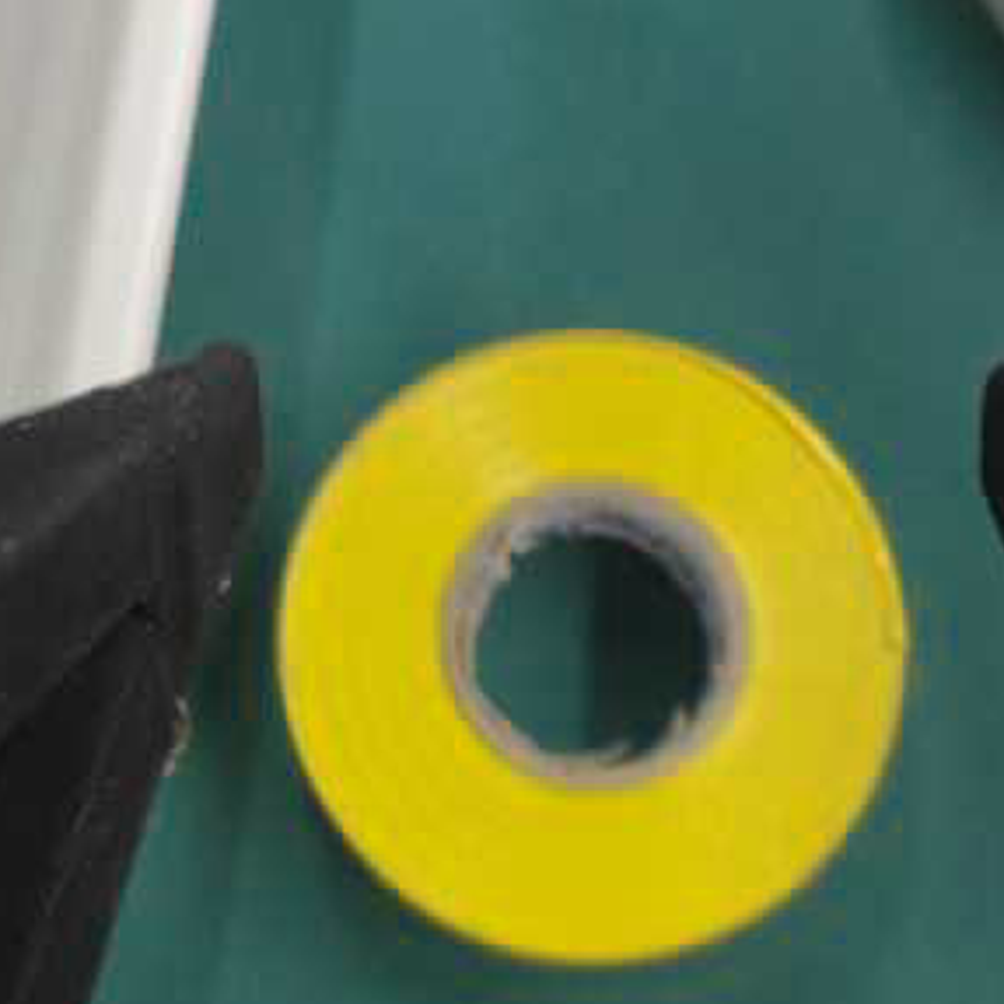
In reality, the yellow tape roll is 7.3 cm wide.
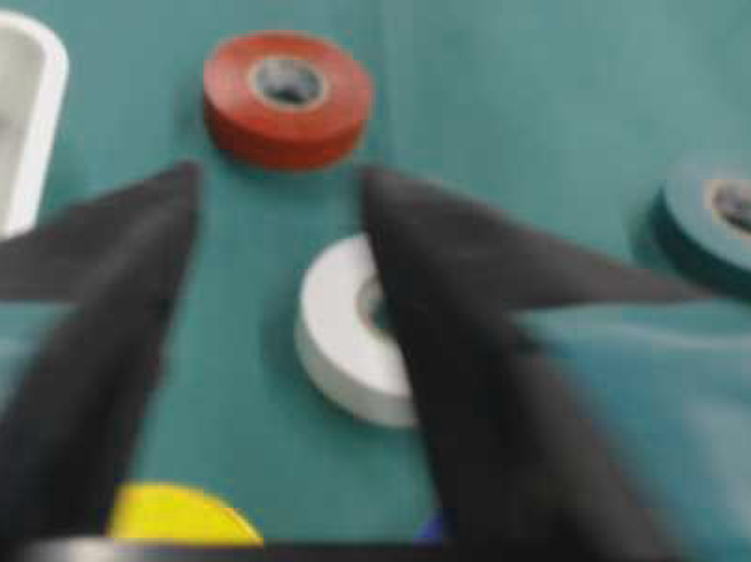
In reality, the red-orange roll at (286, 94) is 7.1 cm wide.
